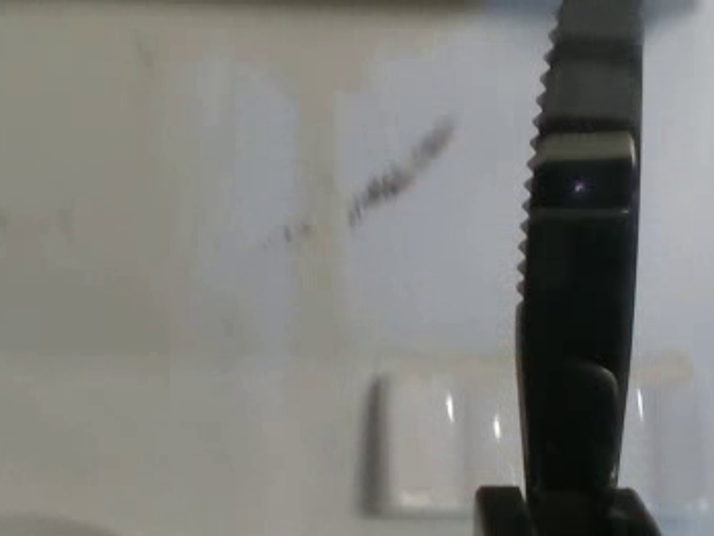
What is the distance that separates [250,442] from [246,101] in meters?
0.111

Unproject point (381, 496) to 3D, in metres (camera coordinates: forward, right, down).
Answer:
(0.384, 0.008, 0.072)

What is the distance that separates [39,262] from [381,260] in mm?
109

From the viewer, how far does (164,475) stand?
390mm

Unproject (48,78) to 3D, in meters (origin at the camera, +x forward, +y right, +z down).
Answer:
(0.400, -0.099, -0.060)

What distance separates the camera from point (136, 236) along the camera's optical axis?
39.7 centimetres

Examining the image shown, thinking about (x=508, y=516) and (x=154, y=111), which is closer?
(x=508, y=516)

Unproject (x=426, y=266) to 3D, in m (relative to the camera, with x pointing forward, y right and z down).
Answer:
(0.404, 0.023, 0.000)

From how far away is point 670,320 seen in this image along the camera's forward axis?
0.409m

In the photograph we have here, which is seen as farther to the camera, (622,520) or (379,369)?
(379,369)

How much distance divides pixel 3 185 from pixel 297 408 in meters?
0.118

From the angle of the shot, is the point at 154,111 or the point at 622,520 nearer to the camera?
the point at 622,520

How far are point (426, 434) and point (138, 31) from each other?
0.521ft

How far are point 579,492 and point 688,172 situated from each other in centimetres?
26.1

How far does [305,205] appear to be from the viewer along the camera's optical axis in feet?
1.322

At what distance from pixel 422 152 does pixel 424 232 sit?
0.026 metres

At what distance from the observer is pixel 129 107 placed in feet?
1.316

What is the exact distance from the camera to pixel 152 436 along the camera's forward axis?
1.283 feet

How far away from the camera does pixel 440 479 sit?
1.261 ft

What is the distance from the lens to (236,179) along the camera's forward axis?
0.402 m

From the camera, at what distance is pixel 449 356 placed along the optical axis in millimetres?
402
